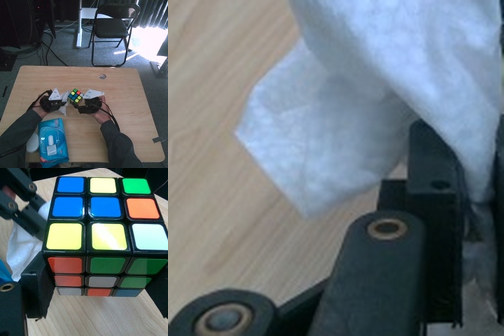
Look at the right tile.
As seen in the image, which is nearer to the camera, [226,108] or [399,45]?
[399,45]

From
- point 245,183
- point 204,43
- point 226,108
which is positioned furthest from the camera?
point 204,43

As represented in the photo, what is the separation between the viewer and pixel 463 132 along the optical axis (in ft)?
0.269

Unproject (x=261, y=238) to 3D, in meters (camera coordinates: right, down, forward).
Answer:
(-0.031, 0.030, 0.216)

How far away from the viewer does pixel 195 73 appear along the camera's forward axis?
274 millimetres

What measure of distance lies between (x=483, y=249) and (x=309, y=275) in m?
0.124

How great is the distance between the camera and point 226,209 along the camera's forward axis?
22.8cm

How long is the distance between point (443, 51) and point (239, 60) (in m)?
0.205

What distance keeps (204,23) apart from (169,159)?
3.51 inches

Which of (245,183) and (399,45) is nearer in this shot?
(399,45)

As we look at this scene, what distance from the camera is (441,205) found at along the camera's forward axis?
74 mm

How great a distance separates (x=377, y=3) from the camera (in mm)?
84

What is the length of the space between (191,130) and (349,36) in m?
0.186

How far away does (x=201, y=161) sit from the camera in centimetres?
24.5

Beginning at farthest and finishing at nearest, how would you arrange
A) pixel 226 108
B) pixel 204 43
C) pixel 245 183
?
pixel 204 43
pixel 226 108
pixel 245 183

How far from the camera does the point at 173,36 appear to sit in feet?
0.962

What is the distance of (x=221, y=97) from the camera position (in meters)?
0.260

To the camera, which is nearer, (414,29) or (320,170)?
(414,29)

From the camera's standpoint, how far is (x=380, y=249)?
0.067 meters

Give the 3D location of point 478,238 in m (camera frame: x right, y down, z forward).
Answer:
(0.027, 0.013, 0.087)

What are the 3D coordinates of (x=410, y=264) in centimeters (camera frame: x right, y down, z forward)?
(1.0, 1.3, 6.2)

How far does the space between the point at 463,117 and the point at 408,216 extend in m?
0.022

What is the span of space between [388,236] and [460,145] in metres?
0.024
